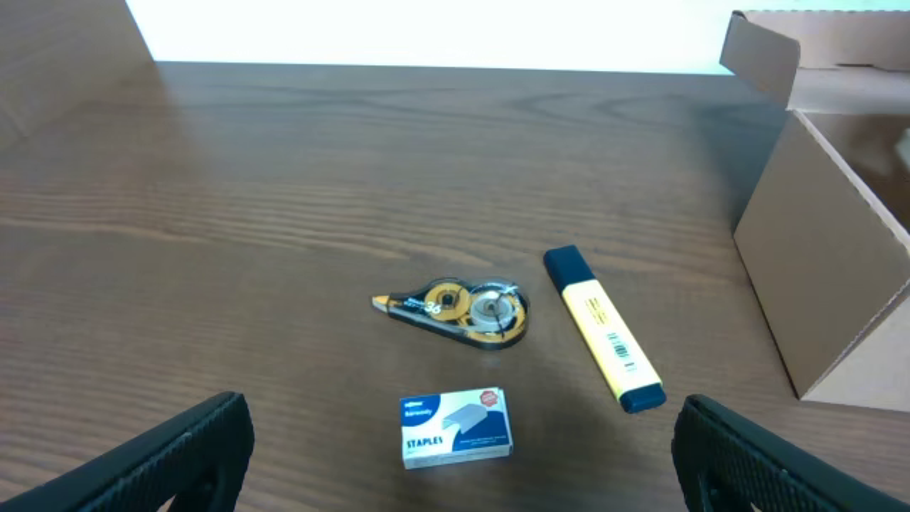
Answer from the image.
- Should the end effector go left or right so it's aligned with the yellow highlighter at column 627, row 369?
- Right.
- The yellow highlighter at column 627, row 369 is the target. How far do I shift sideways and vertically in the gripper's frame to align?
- Right by 89 millimetres, down by 88 millimetres.
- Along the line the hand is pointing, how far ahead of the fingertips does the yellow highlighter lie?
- Around 122 millimetres.
